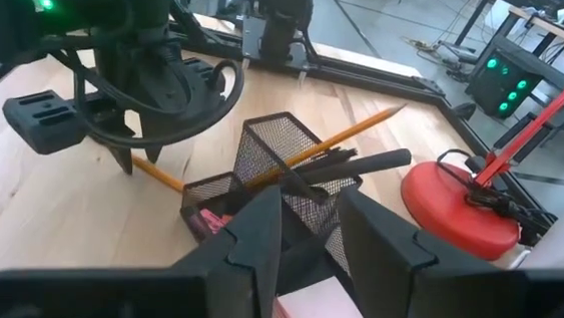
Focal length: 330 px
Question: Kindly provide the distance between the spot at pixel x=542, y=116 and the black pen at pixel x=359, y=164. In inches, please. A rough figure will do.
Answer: Somewhere around 13 inches.

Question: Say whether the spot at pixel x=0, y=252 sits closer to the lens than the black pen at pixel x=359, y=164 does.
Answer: Nope

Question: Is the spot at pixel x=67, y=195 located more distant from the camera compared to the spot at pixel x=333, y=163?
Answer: Yep

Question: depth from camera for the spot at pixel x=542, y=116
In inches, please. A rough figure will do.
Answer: The depth is 15 inches.

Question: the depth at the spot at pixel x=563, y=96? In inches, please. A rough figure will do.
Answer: 15 inches from the camera.

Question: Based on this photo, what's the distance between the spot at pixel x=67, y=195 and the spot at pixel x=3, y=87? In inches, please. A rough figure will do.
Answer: Approximately 7 inches.

